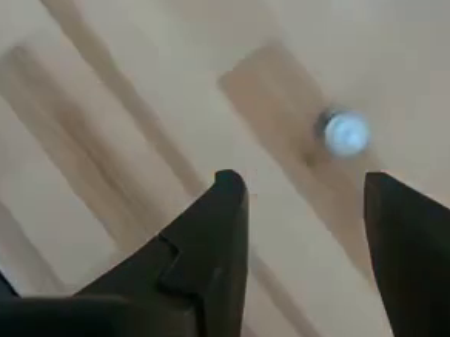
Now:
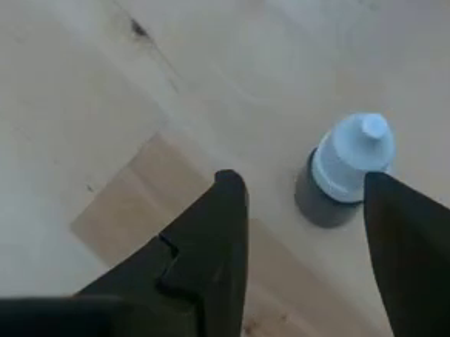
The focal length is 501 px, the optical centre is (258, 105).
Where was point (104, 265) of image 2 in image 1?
[232, 109]
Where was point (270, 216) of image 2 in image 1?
[333, 99]
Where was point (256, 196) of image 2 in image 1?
[327, 85]
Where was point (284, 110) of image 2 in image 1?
[353, 37]
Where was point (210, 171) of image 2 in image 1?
[303, 66]
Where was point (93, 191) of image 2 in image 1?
[232, 65]
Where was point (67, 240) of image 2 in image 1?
[213, 91]
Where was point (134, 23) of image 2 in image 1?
out of view
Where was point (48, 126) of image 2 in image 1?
[213, 23]
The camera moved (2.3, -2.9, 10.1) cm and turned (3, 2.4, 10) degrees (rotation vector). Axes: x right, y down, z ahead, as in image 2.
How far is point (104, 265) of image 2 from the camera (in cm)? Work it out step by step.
Match in image 1: (232, 109)
Lens distortion: small
With the camera's turn undone = (232, 109) rotated by (-3, -2.4, -10) degrees = (214, 142)
Parallax in y = 142 - 265 = -123 px
Pixels from centre = 142 - 105 = 37 px
Depth = (focal length * move down - pixels from centre * move ahead) / parallax = (501 * (-2.9) - 37 * 10.1) / (-123) = (-1452.9 - 373.7) / (-123) = -1826.6 / (-123) = 14.9 cm
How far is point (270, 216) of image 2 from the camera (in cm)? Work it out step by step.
Match in image 1: (333, 99)
Lens distortion: small
With the camera's turn undone = (333, 99) rotated by (-3, -2.4, -10) degrees = (312, 114)
Parallax in y = 114 - 216 = -102 px
Pixels from centre = 114 - 105 = 9 px
Depth = (focal length * move down - pixels from centre * move ahead) / parallax = (501 * (-2.9) - 9 * 10.1) / (-102) = (-1452.9 - 90.9) / (-102) = -1543.8 / (-102) = 15.1 cm
